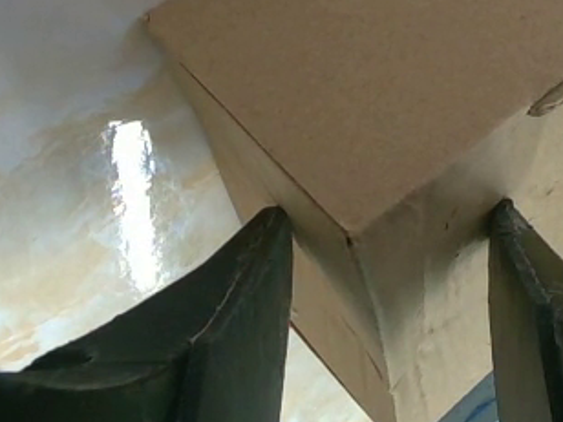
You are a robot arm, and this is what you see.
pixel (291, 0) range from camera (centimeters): 12.3
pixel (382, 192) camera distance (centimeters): 10.3
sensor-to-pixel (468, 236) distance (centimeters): 12.9
